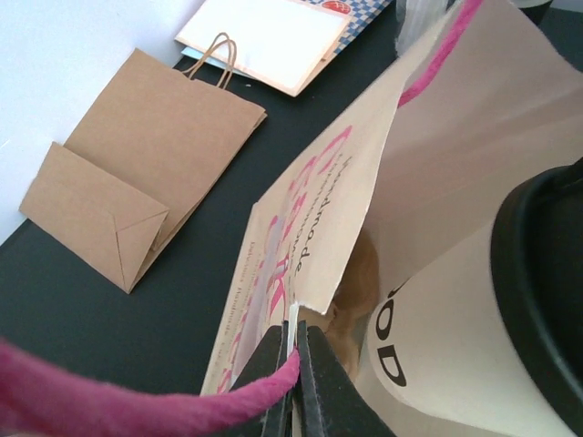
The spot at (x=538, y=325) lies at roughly 81 millimeters from the camera.
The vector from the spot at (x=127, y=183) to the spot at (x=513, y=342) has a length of 503 millimeters.
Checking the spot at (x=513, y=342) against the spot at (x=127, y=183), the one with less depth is the spot at (x=513, y=342).
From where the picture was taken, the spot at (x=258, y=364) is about 70 millimeters away.
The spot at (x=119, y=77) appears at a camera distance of 558 millimeters.
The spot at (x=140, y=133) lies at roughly 521 millimeters from the camera.
